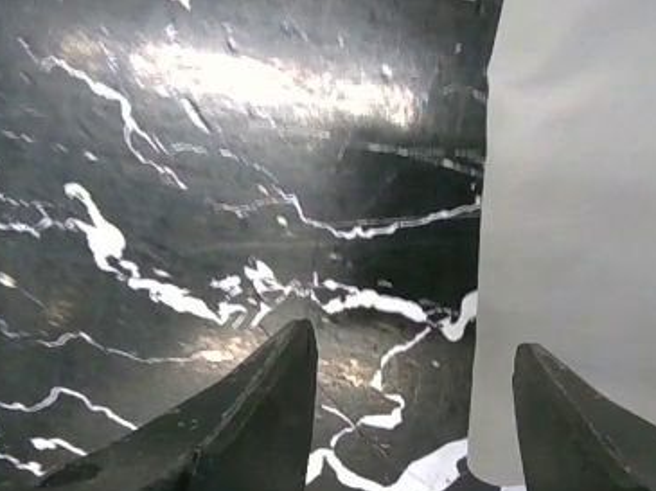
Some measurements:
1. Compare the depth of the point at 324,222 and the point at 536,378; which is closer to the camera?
the point at 536,378
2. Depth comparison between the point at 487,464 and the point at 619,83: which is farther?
the point at 487,464
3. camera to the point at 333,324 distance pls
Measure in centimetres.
18.2 cm
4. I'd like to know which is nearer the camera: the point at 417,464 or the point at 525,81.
the point at 525,81
